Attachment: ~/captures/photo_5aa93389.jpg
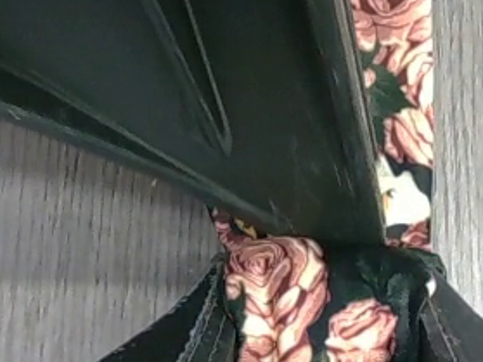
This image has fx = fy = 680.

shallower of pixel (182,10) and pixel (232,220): pixel (182,10)
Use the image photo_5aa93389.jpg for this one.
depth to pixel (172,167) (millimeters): 114
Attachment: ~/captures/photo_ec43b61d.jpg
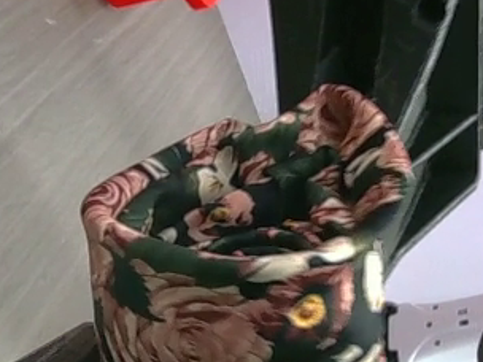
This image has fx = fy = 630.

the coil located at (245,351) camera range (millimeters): 100
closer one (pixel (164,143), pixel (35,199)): pixel (35,199)
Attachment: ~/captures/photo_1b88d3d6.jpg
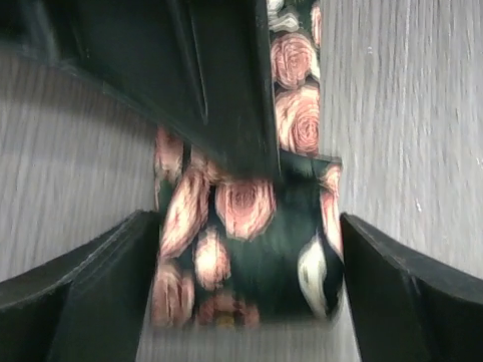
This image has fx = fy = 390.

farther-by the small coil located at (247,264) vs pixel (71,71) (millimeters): 22
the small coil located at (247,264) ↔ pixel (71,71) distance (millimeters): 83
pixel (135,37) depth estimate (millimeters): 116
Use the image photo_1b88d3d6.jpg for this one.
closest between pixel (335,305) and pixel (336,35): pixel (335,305)
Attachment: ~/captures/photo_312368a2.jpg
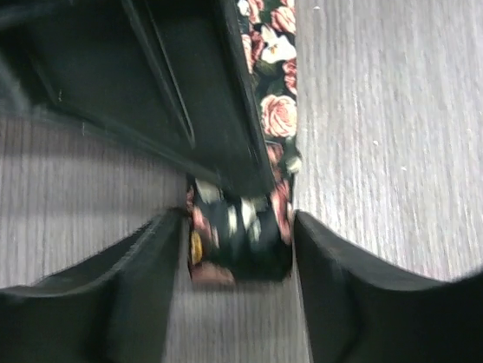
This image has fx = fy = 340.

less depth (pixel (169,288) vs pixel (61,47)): pixel (61,47)
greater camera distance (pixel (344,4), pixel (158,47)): pixel (344,4)
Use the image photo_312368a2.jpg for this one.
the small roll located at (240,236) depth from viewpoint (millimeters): 123
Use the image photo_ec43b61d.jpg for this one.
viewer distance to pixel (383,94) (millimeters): 163
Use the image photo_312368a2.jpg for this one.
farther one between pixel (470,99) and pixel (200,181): pixel (470,99)
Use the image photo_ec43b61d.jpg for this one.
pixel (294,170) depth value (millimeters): 140
